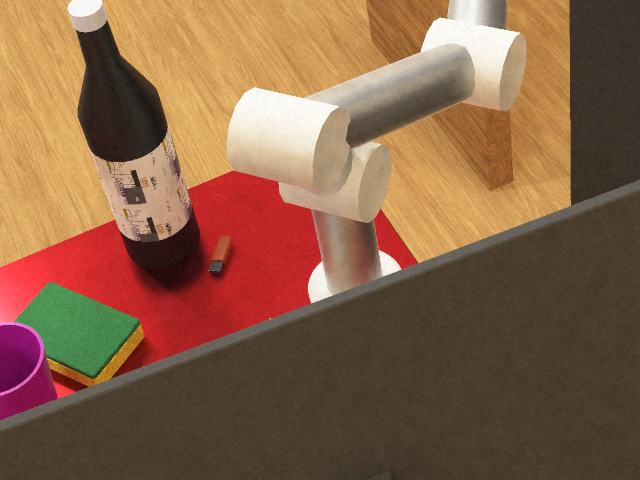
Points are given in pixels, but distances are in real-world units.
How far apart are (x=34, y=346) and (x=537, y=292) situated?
0.573m

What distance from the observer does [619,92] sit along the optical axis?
1.490 metres

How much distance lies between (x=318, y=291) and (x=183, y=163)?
5.256 feet

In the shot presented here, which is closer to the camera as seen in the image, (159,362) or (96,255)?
(159,362)

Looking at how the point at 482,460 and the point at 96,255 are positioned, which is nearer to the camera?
the point at 482,460

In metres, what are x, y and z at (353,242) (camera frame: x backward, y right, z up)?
(-1.209, 0.029, -0.002)

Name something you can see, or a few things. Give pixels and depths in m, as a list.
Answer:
- sponge [81, 333]: 1.302 m
- bottle [132, 147]: 1.256 m

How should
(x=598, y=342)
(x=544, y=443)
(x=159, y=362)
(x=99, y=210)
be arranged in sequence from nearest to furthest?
(x=159, y=362) → (x=598, y=342) → (x=544, y=443) → (x=99, y=210)

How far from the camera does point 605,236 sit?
30.53 inches

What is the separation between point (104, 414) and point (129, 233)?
0.630m

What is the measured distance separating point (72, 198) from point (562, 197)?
980mm

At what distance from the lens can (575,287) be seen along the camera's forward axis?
2.620 ft

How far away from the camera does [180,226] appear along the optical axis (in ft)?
4.433

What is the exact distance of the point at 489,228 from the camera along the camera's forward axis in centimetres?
261.6

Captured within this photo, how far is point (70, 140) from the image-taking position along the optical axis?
294.2cm

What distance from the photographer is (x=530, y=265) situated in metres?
0.770

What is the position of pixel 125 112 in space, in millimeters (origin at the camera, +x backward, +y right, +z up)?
(-1234, -172, 113)

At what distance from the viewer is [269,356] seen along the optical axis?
2.441ft
